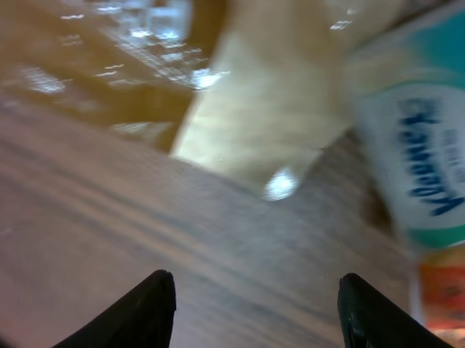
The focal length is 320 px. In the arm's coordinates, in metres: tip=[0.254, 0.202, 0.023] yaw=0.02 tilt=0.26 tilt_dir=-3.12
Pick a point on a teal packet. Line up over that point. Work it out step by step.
Teal packet: at (460, 80)
Where the gripper would land: (280, 229)
Gap right in the image ~ 0.040 m
Gap up in the image ~ 0.062 m
Image right, in the arm's axes = (cos(yaw), sin(yaw)) = (cos(0.02), sin(0.02)) = (1.000, 0.020)
Image up, in the arm's axes = (-sin(yaw), cos(yaw)) = (-0.020, 1.000)
Move = gap right * image right + gap up * image up = 0.040 * (1.000, 0.020) + 0.062 * (-0.020, 1.000) = (0.039, 0.063) m
Target = tip + move = (0.254, 0.202) + (0.039, 0.063) = (0.293, 0.265) m
Length of the move = sqrt(0.039**2 + 0.063**2) = 0.074 m
Already lined up (within 0.02 m)? 0.074 >= 0.02, so no
